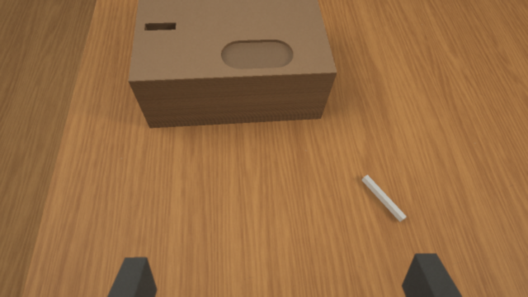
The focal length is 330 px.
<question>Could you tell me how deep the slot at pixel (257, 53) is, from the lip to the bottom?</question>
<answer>0.3 centimeters</answer>
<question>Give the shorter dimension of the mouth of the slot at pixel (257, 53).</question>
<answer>3.5 centimeters</answer>
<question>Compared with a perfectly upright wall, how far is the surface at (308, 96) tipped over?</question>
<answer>0 degrees</answer>
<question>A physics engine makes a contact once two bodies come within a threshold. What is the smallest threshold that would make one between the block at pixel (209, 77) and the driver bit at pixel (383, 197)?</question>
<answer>7.7 centimeters</answer>
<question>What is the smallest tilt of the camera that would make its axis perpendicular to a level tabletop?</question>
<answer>29 degrees</answer>
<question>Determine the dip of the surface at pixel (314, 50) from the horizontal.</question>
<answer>0 degrees</answer>
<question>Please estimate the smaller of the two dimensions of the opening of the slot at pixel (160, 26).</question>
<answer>1.0 centimeters</answer>
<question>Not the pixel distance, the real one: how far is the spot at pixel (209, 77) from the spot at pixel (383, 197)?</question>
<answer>18.8 centimeters</answer>
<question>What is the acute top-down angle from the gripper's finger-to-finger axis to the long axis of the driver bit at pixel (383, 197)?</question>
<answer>55 degrees</answer>
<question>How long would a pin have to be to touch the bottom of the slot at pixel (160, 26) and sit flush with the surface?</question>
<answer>0.8 centimeters</answer>
